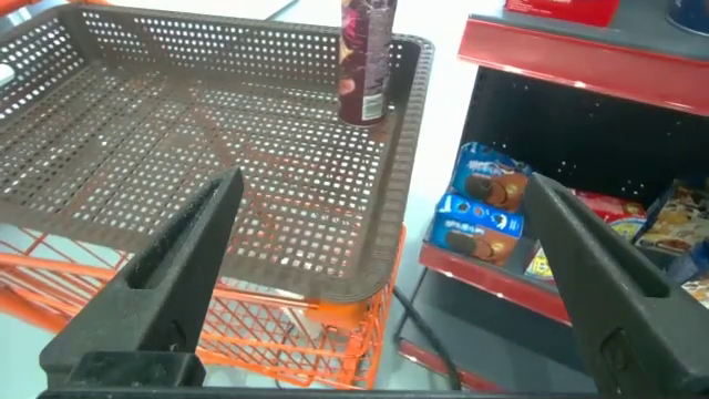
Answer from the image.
(1) What distance is the surface at (230, 80) from the camera at?
[A] 0.52 m
[B] 0.97 m
Solution: A
(2) Let me know the depth of the surface at (600, 49).
[A] 0.38 m
[B] 0.72 m
[C] 0.11 m
[D] 0.20 m
Solution: A
(3) Depth estimate for the surface at (311, 92), please.
[A] 0.29 m
[B] 0.09 m
[C] 0.16 m
[D] 0.50 m
Solution: D
(4) Guess how far the surface at (267, 141) is from the lens.
[A] 1.63 m
[B] 3.10 m
[C] 0.85 m
[D] 0.45 m
Solution: D
(5) How far is the surface at (267, 141) located from the surface at (311, 92)?
[A] 0.05 m
[B] 0.11 m
Solution: B
(6) Find the depth of the surface at (670, 77).
[A] 0.37 m
[B] 1.26 m
[C] 0.68 m
Solution: A
(7) Estimate the distance between the camera and the surface at (238, 159).
[A] 0.43 m
[B] 0.88 m
Solution: A
